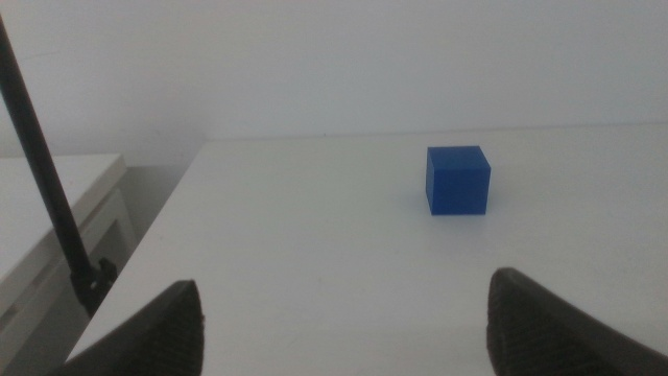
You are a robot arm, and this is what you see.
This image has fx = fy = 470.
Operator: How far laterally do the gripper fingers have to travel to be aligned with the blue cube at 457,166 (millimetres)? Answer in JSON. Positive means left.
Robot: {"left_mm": -112}
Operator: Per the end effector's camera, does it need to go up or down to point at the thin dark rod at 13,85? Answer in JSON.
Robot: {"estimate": "up"}
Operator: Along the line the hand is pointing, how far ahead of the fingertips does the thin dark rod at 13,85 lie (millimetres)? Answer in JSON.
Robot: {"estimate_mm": 291}
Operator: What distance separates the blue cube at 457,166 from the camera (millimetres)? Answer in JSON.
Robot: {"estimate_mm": 441}
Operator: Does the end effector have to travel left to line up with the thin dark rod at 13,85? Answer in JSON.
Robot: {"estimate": true}
